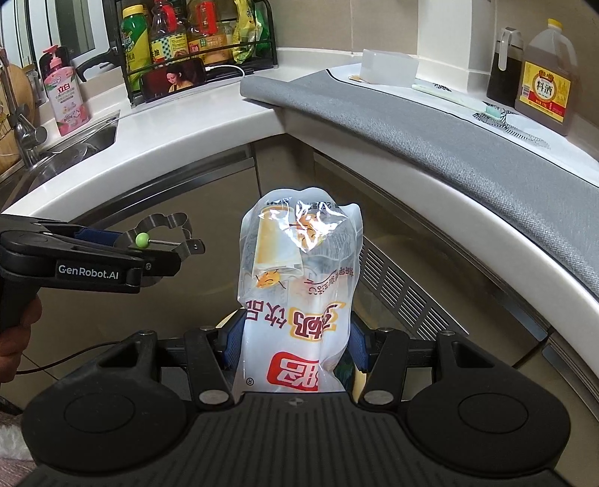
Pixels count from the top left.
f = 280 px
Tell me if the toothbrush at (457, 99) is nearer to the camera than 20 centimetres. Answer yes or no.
No
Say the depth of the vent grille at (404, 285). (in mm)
318
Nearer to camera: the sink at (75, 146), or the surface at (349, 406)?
surface at (349, 406)
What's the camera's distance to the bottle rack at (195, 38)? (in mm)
530
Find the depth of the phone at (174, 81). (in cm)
55
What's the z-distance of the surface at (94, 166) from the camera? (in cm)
29
